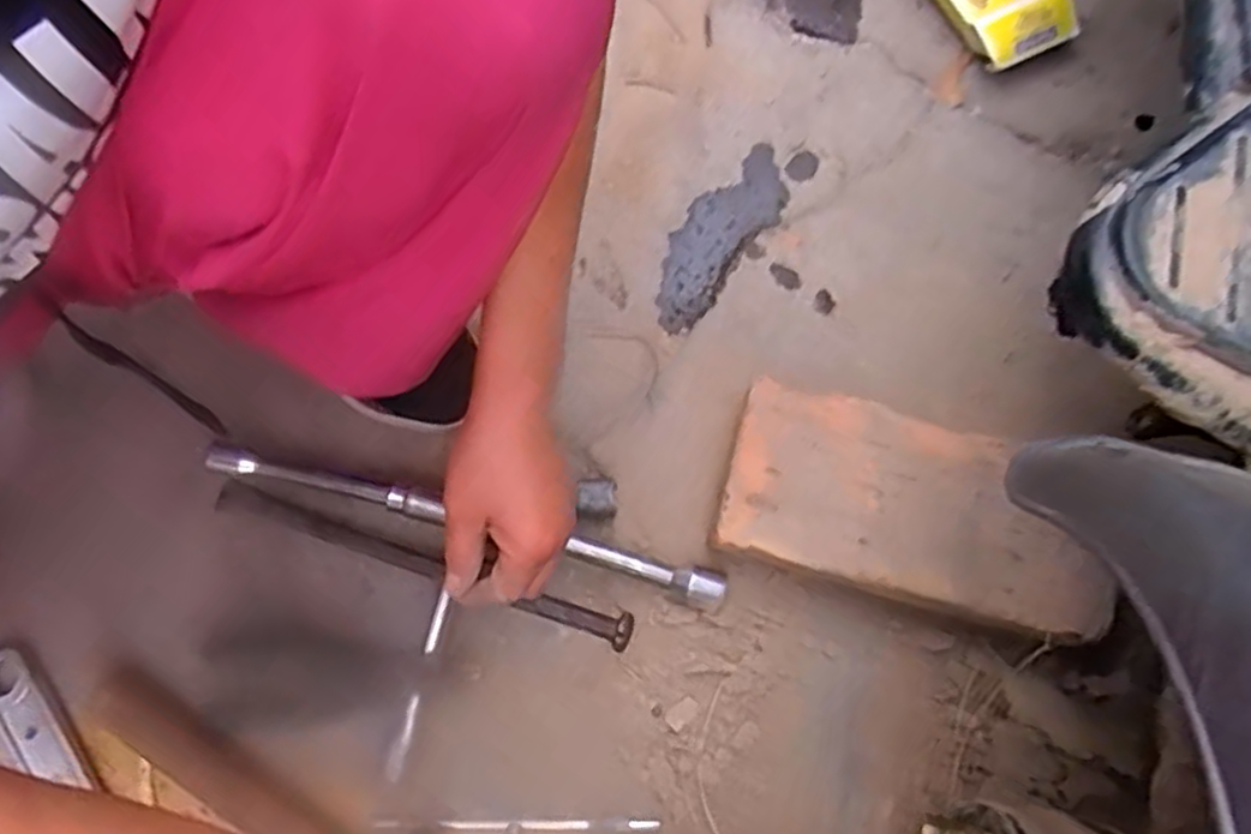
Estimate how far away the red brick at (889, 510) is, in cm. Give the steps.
Edge pixels: (724, 479), (1115, 587)
Physical span ≈ 26.3 cm
Apparent span = √((1115 − 724)² + (587 − 479)²) = 406 px
Focal length ≈ 840 px
Distance = focal length × physical span / apparent span = 840 × 26.3 / 406 = 54.4 cm
